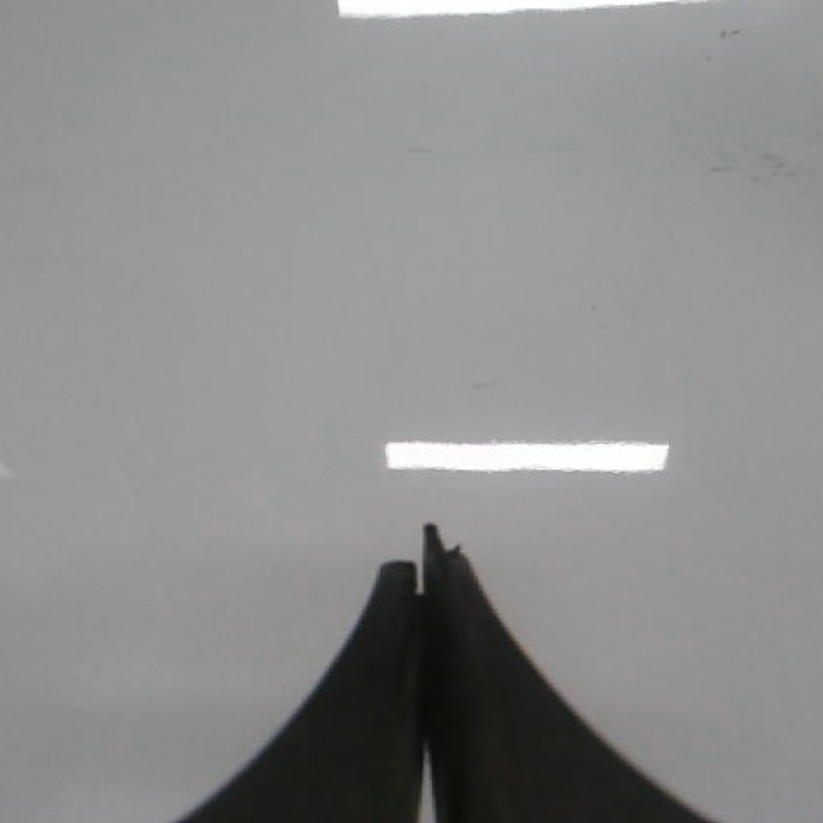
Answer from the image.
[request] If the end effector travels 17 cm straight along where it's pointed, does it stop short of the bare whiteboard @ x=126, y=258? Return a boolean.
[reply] True
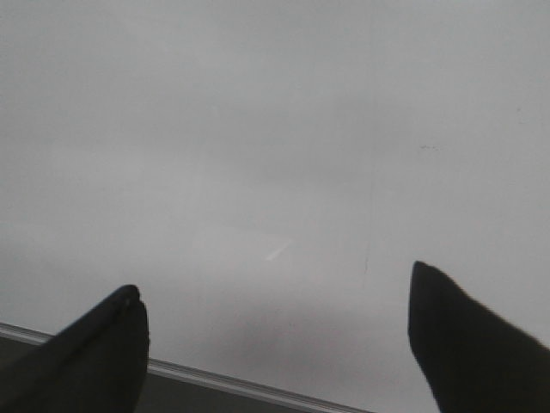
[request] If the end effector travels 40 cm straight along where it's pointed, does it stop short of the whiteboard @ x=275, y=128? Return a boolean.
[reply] False
